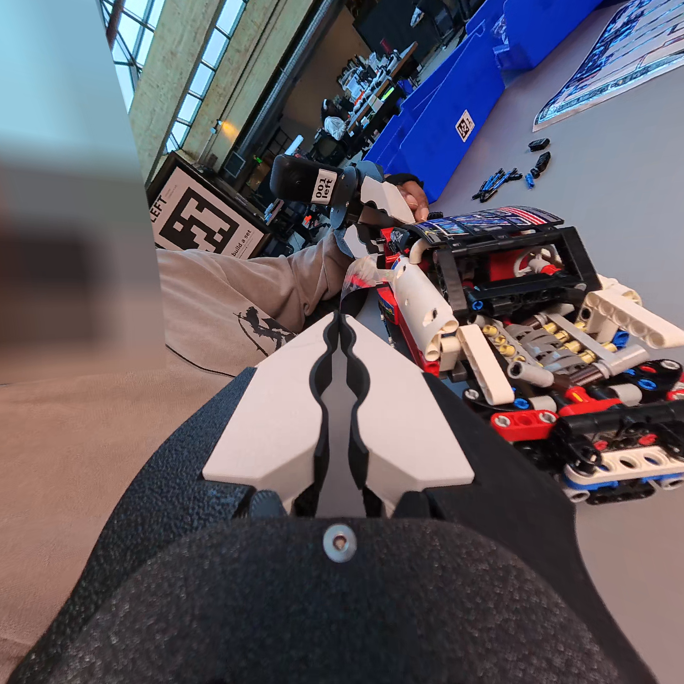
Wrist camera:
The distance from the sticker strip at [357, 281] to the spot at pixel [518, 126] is 375 mm.
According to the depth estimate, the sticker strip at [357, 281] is 233 mm from the camera.
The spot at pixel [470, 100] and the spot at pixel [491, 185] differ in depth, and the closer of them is the spot at pixel [491, 185].
